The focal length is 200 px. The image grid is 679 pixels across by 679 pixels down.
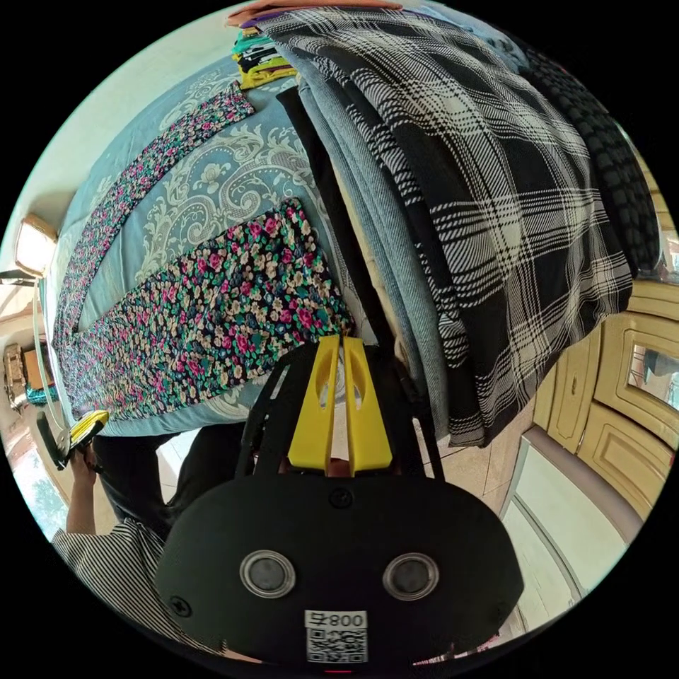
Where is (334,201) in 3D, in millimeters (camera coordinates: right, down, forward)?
(-5, -115, 136)

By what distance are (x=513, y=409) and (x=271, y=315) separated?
22.9 cm

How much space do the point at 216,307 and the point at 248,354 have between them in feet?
0.224

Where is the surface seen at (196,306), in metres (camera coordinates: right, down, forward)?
(-0.174, -0.046, 0.201)

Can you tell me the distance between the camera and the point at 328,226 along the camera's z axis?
0.189m

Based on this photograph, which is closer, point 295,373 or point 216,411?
point 295,373

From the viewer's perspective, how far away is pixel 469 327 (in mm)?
75

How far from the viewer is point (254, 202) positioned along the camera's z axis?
0.186 metres

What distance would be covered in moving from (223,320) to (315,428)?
193 mm

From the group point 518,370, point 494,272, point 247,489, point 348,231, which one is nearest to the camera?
point 247,489

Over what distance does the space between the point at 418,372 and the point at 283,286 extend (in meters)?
0.155

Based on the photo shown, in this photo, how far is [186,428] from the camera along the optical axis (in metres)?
0.237

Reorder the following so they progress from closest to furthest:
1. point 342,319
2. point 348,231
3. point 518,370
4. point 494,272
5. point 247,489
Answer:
1. point 247,489
2. point 494,272
3. point 518,370
4. point 348,231
5. point 342,319

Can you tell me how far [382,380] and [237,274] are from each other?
0.196 metres

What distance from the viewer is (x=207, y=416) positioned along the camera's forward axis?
0.224 m

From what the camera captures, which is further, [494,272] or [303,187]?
[303,187]

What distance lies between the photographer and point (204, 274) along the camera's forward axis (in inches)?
7.68

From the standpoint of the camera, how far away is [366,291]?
14.9cm

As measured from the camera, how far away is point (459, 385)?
89mm

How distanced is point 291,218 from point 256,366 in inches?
6.46

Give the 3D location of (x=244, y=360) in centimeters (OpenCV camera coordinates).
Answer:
(-10.9, 1.7, 20.8)

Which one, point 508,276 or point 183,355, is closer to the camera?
point 508,276

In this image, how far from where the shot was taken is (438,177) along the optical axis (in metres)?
0.055
